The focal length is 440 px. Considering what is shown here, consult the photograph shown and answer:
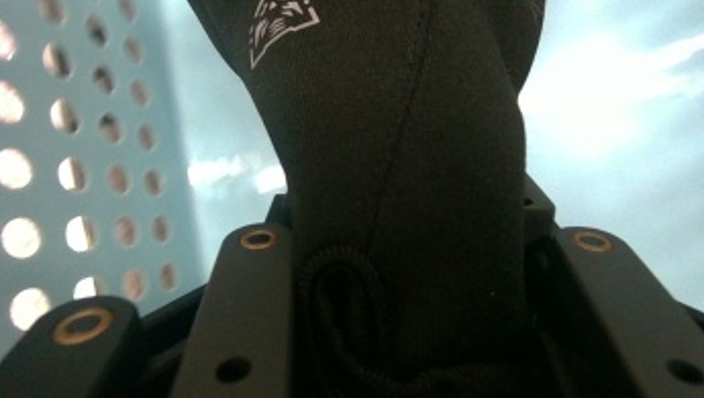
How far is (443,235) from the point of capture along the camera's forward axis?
70 millimetres

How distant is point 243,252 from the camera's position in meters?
0.08

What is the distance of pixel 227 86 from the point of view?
16.1 centimetres

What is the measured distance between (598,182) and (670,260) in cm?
3.3

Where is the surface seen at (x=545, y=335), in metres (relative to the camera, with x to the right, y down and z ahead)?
(0.032, 0.022, 0.071)

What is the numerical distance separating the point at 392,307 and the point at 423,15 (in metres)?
0.05

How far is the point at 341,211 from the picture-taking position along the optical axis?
7.0 centimetres

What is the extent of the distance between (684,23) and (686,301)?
91 mm

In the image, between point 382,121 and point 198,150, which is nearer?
point 382,121

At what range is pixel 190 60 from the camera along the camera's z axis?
0.16 m

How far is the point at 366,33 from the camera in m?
0.07

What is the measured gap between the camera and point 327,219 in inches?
2.78

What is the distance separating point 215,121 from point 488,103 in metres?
0.12

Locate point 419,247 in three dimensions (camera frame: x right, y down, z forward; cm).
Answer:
(1.1, 0.8, 7.0)

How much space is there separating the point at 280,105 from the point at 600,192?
0.12m

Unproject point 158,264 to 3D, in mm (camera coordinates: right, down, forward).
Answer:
(-61, 21, 144)

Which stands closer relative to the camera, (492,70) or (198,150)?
(492,70)

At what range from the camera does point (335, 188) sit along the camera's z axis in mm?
71

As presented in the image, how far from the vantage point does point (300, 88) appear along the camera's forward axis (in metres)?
0.07

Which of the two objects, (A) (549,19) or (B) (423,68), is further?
(A) (549,19)

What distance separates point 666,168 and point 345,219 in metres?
0.12
